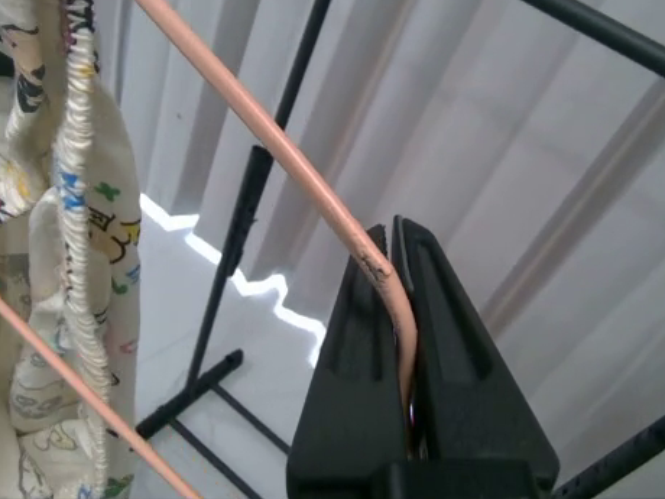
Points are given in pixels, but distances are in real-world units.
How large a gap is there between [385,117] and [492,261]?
16.75 inches

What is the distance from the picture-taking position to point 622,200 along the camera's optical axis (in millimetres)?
875

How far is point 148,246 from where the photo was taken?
1.475 meters

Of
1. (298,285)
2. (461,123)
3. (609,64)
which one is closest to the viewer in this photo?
(609,64)

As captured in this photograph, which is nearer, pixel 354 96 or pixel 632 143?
pixel 632 143

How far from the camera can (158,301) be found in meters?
1.337

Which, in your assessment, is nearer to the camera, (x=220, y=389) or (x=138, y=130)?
(x=220, y=389)

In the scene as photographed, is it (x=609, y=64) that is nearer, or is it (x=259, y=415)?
(x=609, y=64)

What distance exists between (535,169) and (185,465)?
3.281 feet

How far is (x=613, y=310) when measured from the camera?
959mm

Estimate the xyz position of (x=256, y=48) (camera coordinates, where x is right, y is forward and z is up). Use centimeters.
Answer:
(-19.9, 123.7, 53.3)

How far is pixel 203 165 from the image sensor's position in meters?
1.490

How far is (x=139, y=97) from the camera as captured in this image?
1543mm

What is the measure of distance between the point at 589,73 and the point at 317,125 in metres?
0.641

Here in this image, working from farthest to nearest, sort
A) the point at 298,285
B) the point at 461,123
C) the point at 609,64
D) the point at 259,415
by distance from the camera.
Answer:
1. the point at 298,285
2. the point at 259,415
3. the point at 461,123
4. the point at 609,64

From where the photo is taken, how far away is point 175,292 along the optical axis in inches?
54.28

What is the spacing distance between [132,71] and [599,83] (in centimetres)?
136.8

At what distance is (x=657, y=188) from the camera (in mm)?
830

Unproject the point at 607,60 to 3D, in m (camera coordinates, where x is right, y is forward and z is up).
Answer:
(0.494, 0.808, 0.340)

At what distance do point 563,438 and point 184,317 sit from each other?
104.8cm

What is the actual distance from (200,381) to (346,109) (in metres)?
0.777

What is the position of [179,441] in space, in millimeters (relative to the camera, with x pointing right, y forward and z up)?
(-352, 1096, -445)

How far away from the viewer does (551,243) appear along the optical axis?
992 millimetres
